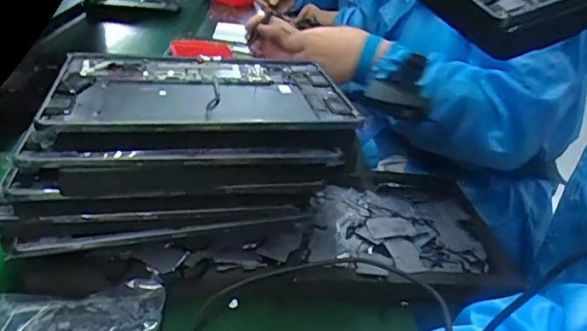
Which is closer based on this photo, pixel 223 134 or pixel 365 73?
pixel 223 134

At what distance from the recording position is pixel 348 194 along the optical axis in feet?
1.98

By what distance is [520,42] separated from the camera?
306mm

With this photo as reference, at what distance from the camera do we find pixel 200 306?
1.467 feet

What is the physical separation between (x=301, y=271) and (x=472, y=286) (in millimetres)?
178

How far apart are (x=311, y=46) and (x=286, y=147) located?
251 mm

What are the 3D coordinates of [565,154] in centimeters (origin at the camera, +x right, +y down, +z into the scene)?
(42.6, -1.7, 76.3)

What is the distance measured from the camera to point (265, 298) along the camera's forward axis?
470mm

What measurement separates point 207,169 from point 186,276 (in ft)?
0.41

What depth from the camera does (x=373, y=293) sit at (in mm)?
471

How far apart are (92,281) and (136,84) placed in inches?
7.28

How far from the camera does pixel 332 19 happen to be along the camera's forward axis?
3.993ft

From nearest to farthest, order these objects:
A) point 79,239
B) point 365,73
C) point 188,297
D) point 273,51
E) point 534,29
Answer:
point 534,29
point 79,239
point 188,297
point 365,73
point 273,51

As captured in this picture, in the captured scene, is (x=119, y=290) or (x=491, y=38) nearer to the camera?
(x=491, y=38)

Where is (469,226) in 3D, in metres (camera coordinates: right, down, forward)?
(0.215, 0.075, 0.595)

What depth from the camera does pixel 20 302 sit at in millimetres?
425

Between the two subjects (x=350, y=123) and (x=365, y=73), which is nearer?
(x=350, y=123)

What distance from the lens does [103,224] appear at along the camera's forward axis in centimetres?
40.5

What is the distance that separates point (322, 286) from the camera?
18.55 inches

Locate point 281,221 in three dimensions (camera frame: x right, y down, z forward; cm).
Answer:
(-1.1, 5.1, 44.7)

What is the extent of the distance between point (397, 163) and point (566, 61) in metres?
0.38

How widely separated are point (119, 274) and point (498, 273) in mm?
393

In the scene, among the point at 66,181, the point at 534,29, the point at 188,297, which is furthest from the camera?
the point at 188,297
